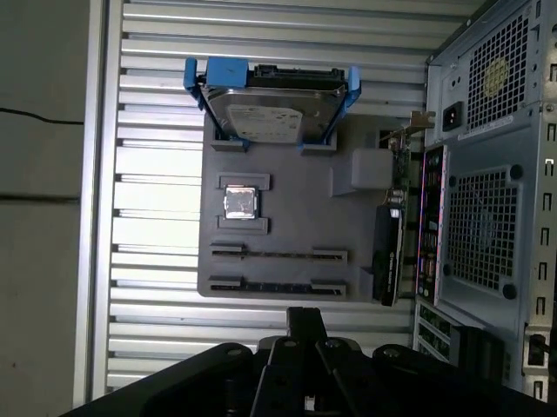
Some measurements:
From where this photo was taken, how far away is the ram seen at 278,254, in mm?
375 millimetres.
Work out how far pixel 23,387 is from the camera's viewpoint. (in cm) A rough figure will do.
117 centimetres.
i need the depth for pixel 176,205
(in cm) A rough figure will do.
38 centimetres.
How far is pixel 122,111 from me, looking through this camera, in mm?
380 millimetres.
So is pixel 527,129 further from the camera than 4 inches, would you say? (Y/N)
Y.
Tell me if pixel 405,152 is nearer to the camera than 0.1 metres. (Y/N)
N.
